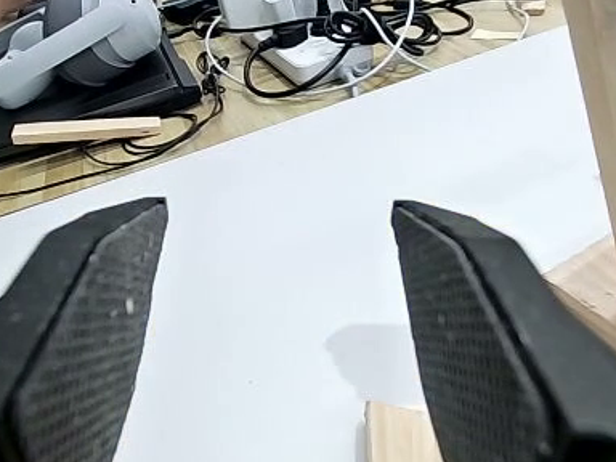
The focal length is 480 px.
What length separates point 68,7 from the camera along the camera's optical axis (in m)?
0.445

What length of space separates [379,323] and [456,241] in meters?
0.178

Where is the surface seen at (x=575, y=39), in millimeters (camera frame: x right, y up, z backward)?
(76, 55, -139)

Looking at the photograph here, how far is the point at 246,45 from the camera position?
540 millimetres

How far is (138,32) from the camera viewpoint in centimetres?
47.9

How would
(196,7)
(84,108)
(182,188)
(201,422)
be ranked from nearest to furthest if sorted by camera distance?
(201,422)
(182,188)
(84,108)
(196,7)

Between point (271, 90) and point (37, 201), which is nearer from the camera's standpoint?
point (37, 201)

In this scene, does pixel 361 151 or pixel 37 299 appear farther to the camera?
pixel 361 151

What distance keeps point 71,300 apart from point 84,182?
14.50 inches

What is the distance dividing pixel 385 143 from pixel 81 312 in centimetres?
31.6

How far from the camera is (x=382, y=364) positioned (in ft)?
0.754

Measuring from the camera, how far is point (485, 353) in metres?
0.063

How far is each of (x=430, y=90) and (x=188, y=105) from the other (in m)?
0.227

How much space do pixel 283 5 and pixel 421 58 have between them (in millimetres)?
158

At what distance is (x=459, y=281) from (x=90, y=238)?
2.14 inches

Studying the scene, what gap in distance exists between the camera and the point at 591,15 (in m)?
0.130

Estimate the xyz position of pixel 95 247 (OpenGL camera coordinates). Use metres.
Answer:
(-0.031, -0.002, -0.070)

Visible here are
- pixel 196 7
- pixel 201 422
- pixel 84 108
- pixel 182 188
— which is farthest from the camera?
pixel 196 7

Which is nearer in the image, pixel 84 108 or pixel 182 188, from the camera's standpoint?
pixel 182 188

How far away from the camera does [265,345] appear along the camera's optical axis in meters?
0.245

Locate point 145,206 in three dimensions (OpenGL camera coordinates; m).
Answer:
(-0.030, 0.005, -0.088)

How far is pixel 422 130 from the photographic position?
36.0 centimetres

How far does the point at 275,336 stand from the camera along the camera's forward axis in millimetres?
249
